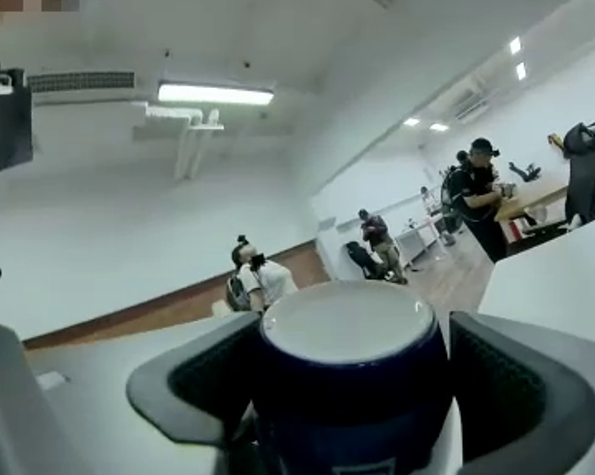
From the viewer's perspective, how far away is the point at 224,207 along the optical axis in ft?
11.566

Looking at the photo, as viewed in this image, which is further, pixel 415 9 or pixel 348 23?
pixel 348 23

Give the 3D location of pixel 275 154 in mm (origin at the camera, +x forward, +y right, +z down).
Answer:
(4183, -401, -1399)

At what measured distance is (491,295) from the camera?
60.4 centimetres

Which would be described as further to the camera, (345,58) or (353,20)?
(345,58)

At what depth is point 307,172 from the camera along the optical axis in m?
4.023

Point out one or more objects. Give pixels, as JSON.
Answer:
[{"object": "cup", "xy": [357, 422]}]

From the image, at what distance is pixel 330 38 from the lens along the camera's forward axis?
2.456 m

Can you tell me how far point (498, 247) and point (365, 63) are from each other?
2.670 metres

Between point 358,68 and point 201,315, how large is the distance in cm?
363.9

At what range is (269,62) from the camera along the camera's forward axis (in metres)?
2.551

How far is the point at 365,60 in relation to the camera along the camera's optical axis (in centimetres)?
255.8

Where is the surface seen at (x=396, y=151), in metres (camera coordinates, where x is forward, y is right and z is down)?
(4.993, 2.167, -1.894)

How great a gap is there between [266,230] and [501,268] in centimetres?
327.0

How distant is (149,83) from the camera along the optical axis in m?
2.228

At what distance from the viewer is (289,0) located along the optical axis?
6.031 ft

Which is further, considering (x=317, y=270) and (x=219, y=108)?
(x=317, y=270)

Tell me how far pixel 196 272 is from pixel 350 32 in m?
3.539
